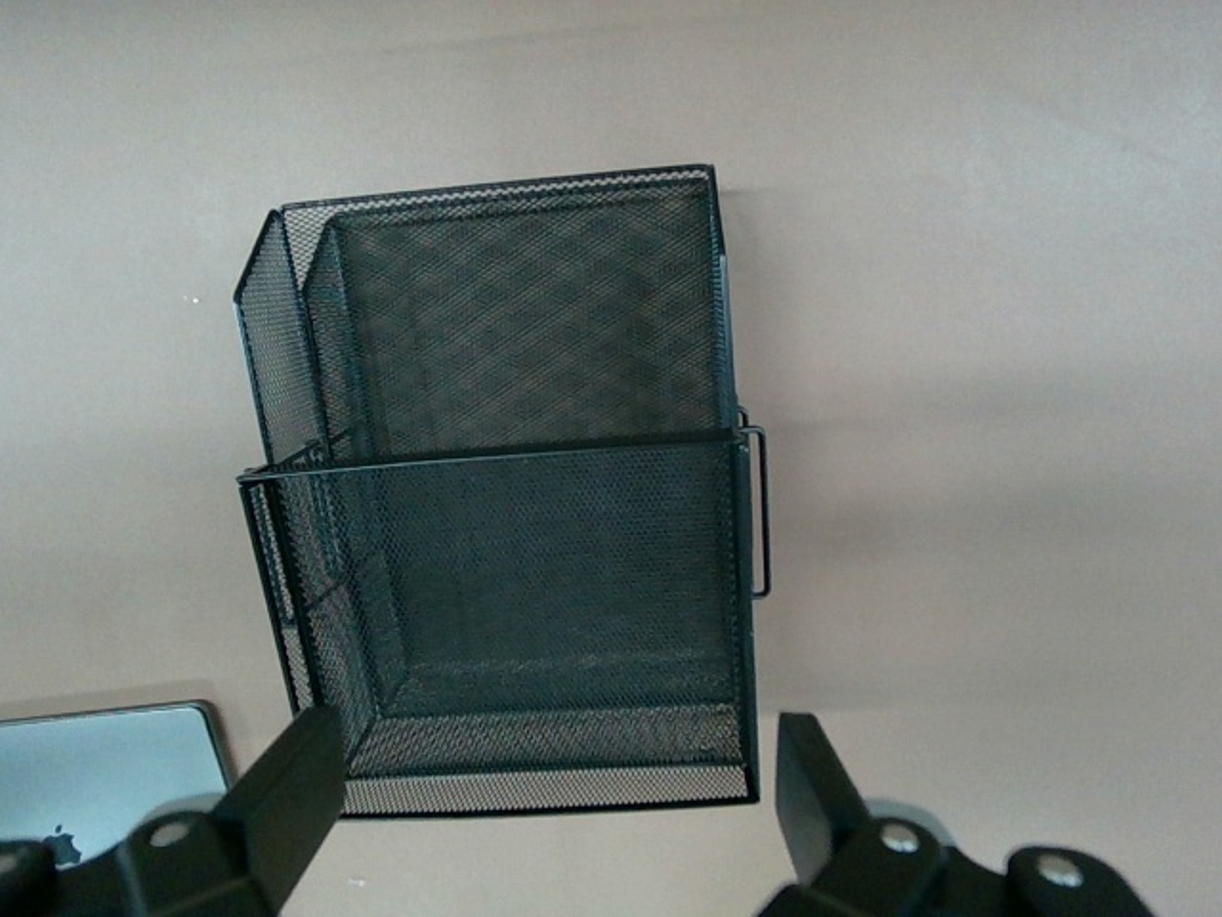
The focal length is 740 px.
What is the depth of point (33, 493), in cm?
53.3
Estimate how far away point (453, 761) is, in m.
0.44
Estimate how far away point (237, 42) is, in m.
0.46
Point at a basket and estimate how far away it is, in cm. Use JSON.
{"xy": [541, 606], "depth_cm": 52.8}
